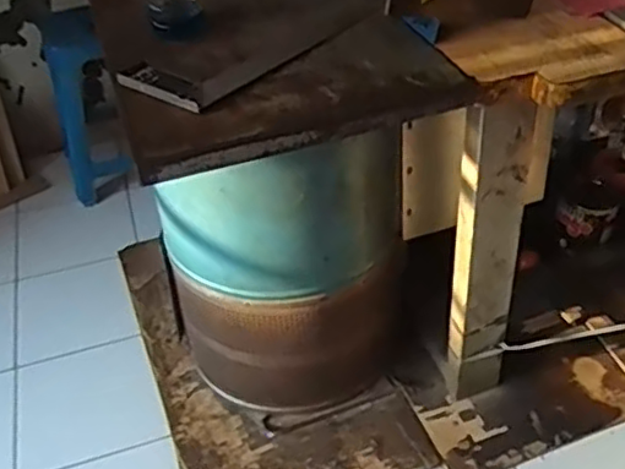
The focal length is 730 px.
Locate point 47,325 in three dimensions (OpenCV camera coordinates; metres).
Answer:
(-0.600, 0.206, 1.732)

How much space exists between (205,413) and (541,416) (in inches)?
26.22

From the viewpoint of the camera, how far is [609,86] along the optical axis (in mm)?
749

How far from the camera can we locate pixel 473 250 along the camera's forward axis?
121.8 centimetres

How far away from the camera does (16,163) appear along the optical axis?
2307 millimetres

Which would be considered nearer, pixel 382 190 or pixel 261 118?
pixel 261 118

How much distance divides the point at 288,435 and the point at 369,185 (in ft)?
1.811

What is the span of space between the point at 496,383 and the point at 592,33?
0.887m

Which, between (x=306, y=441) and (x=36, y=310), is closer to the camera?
(x=306, y=441)

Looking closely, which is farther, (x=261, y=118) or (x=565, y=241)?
(x=565, y=241)

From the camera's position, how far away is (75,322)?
173.6cm

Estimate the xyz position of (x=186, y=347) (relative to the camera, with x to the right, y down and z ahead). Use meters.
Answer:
(-0.267, 0.244, 1.616)

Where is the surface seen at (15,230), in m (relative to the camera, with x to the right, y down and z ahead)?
(-0.774, -0.011, 1.995)

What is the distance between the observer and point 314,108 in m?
0.719

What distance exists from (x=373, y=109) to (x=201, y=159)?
6.90 inches

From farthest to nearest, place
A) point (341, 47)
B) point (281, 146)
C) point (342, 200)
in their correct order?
point (342, 200)
point (341, 47)
point (281, 146)

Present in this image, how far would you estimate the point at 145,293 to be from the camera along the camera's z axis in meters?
1.771

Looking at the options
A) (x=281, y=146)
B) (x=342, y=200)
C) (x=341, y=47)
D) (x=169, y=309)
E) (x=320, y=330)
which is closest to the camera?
(x=281, y=146)

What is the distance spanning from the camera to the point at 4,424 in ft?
5.268

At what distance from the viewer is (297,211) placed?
3.776 feet

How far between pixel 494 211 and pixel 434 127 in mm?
179

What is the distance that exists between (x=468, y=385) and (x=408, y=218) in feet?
1.427

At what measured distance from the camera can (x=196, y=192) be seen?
1.151 m
